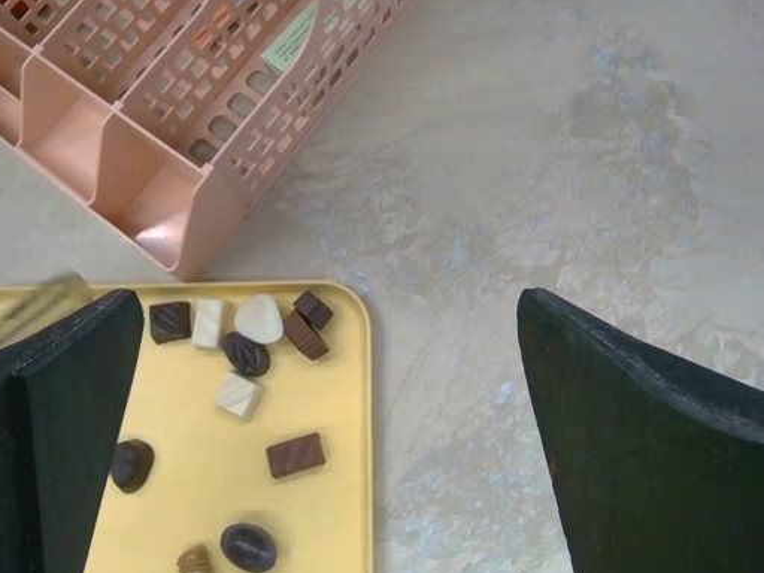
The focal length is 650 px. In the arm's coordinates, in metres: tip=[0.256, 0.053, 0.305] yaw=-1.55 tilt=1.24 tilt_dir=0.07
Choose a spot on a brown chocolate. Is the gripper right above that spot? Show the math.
Brown chocolate: pixel (170, 314)
Where the gripper would land: (394, 407)
Offset right in the image ≈ -0.153 m
Offset up in the image ≈ 0.063 m
Image right, in the arm's axes = (cos(yaw), sin(yaw)) = (cos(-1.55), sin(-1.55)) = (0.021, -1.000)
Image up, in the arm's axes = (-sin(yaw), cos(yaw)) = (1.000, 0.021)
Move = offset right × image right + offset up × image up = -0.153 × (0.021, -1.000) + 0.063 × (1.000, 0.021) = (0.060, 0.154) m
Target = tip + move = (0.256, 0.053) + (0.060, 0.154) = (0.316, 0.207) m
Length of the move = √(0.060² + 0.154²) = 0.165 m
Lined up (within 0.02 m)? 0.165 ≥ 0.02, so no
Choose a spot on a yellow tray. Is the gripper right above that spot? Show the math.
Yellow tray: pixel (209, 488)
Where the gripper would land: (394, 407)
Offset right in the image ≈ -0.123 m
Offset up in the image ≈ -0.050 m
Image right, in the arm's axes = (cos(yaw), sin(yaw)) = (cos(-1.55), sin(-1.55)) = (0.021, -1.000)
Image up, in the arm's axes = (-sin(yaw), cos(yaw)) = (1.000, 0.021)
Move = offset right × image right + offset up × image up = -0.123 × (0.021, -1.000) + (-0.050) × (1.000, 0.021) = (-0.053, 0.122) m
Target = tip + move = (0.256, 0.053) + (-0.053, 0.122) = (0.203, 0.175) m
Length of the move = √((-0.053)² + 0.122²) = 0.133 m
Lined up (within 0.02 m)? 0.133 ≥ 0.02, so no
